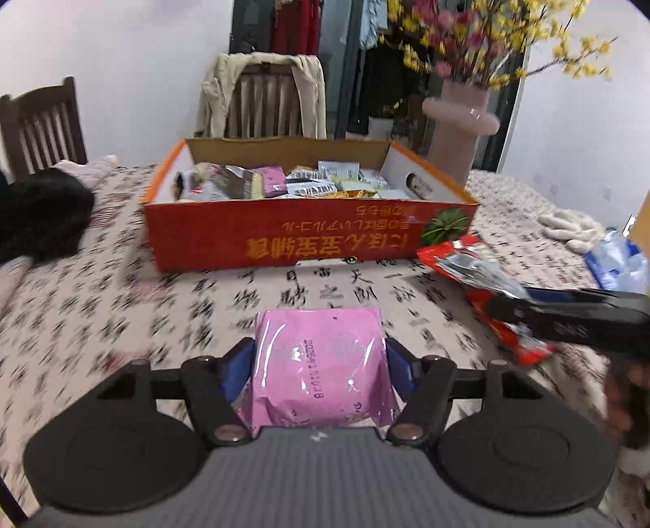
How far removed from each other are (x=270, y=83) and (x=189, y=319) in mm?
1149

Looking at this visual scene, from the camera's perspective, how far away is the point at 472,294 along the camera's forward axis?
249 millimetres

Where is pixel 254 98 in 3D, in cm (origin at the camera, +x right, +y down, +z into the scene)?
(-26.4, -68.6, 106.3)

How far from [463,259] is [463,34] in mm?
370

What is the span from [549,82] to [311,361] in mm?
2994

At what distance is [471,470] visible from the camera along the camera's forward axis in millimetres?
43

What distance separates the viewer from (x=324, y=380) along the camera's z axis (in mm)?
121

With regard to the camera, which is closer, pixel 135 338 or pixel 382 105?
pixel 135 338

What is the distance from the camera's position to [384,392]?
0.123 m

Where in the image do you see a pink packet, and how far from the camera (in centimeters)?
(321, 366), 12.5 centimeters

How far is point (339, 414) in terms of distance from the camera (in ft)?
0.375

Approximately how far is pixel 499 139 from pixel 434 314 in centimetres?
266.2

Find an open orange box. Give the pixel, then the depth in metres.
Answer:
[284,240], 0.254 metres

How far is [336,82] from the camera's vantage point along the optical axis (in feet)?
5.918

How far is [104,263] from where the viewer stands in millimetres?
246

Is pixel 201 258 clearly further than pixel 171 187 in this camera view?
No

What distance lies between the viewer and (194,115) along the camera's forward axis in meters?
1.434

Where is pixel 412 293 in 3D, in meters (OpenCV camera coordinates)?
(0.082, 0.021, 0.263)

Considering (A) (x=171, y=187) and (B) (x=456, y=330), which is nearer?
(B) (x=456, y=330)
